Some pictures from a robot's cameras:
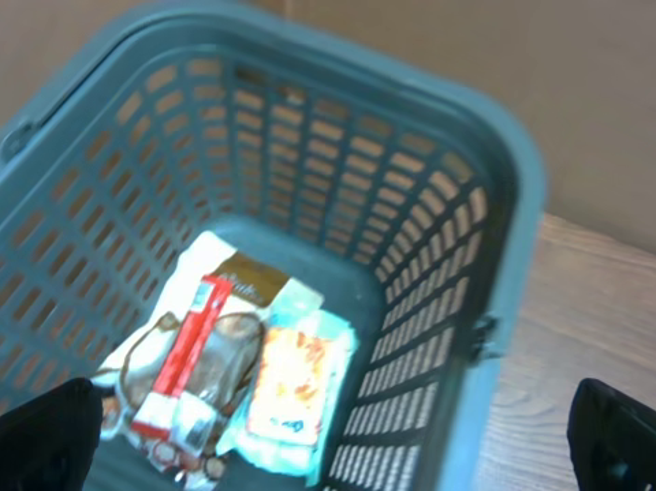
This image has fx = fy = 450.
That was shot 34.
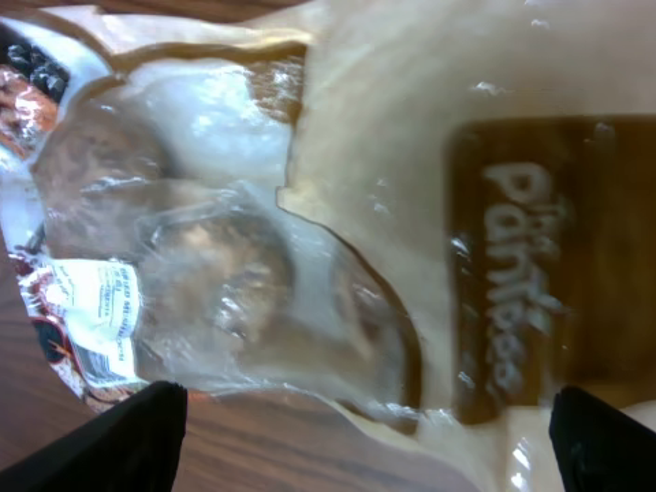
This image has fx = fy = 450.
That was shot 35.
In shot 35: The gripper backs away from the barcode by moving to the right.
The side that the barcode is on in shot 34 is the left.
